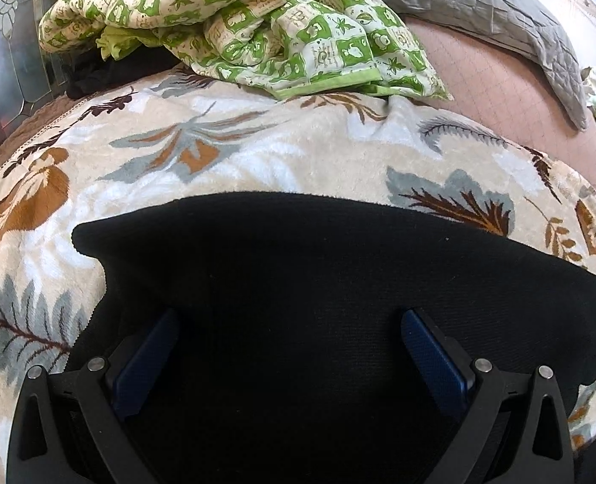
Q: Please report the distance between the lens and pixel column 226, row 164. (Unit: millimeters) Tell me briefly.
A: Close to 130 mm.
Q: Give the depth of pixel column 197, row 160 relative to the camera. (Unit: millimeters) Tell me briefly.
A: Looks like 156 mm.
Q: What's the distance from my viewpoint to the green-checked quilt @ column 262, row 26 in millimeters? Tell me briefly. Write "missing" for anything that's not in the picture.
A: 250 mm.
